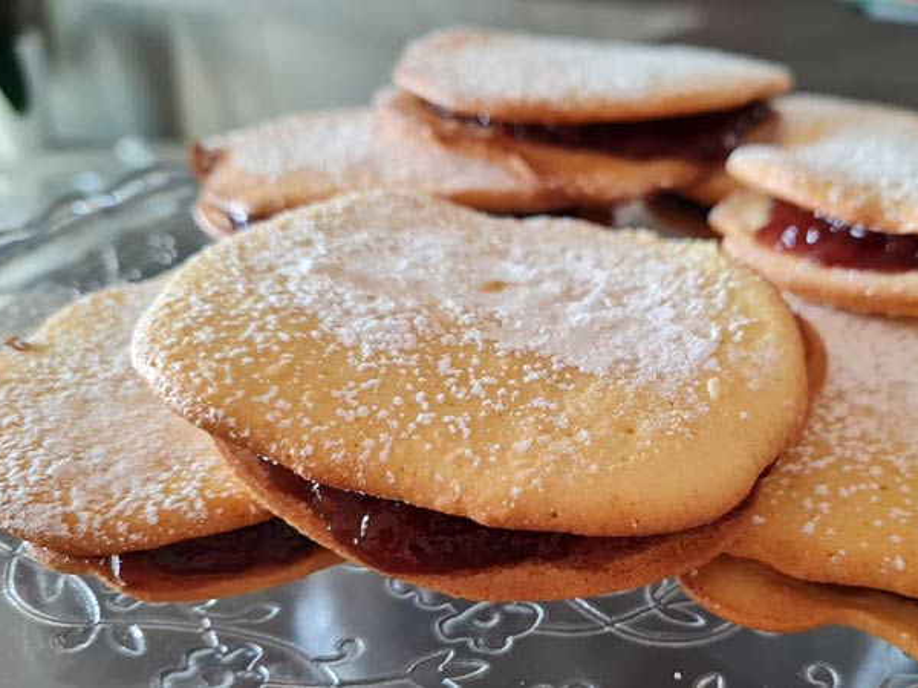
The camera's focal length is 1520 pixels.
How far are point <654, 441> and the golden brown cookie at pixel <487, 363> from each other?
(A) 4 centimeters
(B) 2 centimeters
B
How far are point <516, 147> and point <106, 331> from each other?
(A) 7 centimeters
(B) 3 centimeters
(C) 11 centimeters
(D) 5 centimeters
A
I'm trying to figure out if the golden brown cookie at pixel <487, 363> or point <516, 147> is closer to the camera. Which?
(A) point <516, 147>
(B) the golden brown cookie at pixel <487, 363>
B
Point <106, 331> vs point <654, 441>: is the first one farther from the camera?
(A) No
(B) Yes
B
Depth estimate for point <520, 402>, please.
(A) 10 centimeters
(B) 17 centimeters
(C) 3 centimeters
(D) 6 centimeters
B
